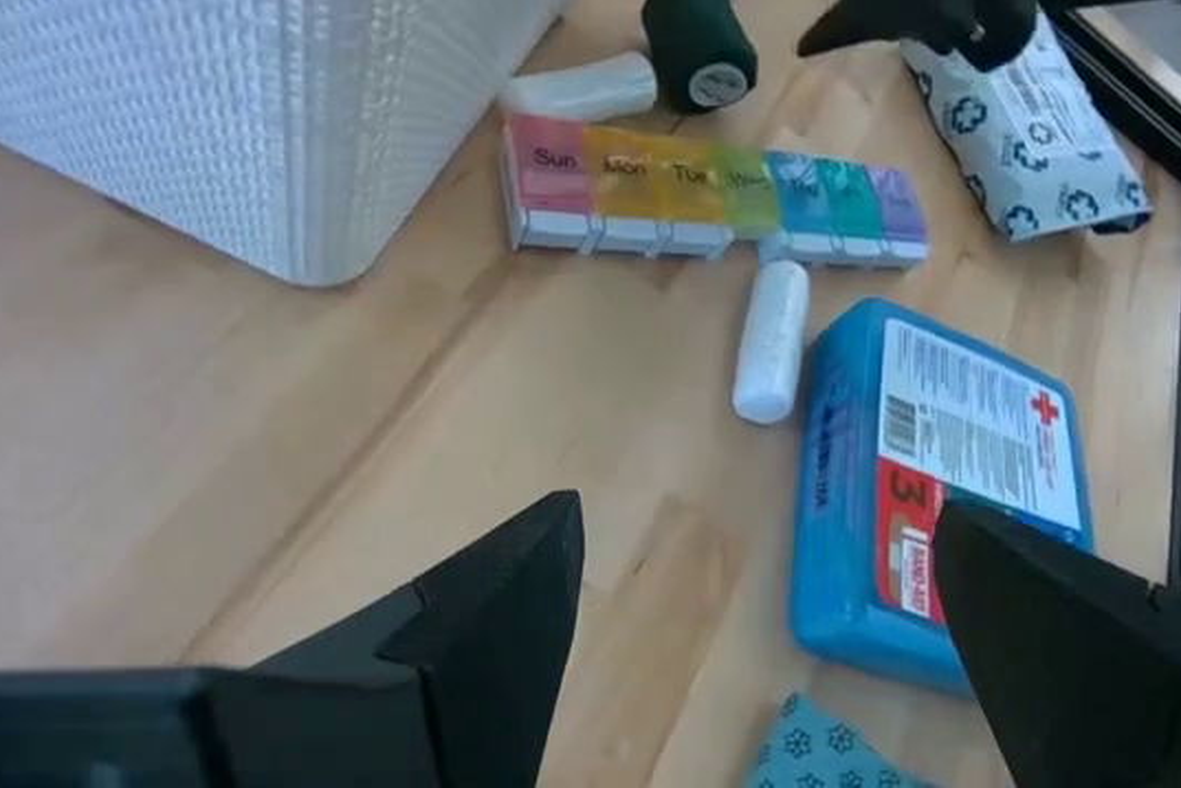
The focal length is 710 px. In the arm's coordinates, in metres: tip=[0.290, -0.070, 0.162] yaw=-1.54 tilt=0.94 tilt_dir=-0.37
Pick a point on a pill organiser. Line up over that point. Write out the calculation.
Pill organiser: pixel (711, 185)
Spot straight below the gripper: (498, 659)
Gap right in the picture ≈ 0.061 m
Gap up in the picture ≈ 0.206 m
Picture right, in the arm's axes = (cos(yaw), sin(yaw)) = (cos(-1.54), sin(-1.54)) = (0.031, -1.000)
Picture up, in the arm's axes = (-sin(yaw), cos(yaw)) = (1.000, 0.031)
Move = gap right × picture right + gap up × picture up = 0.061 × (0.031, -1.000) + 0.206 × (1.000, 0.031) = (0.208, -0.055) m
New position = tip + move = (0.290, -0.070) + (0.208, -0.055) = (0.498, -0.125) m
Distance to move = √(0.208² + (-0.055)²) = 0.215 m
Lined up to begin with (within 0.02 m)? 0.215 ≥ 0.02, so no
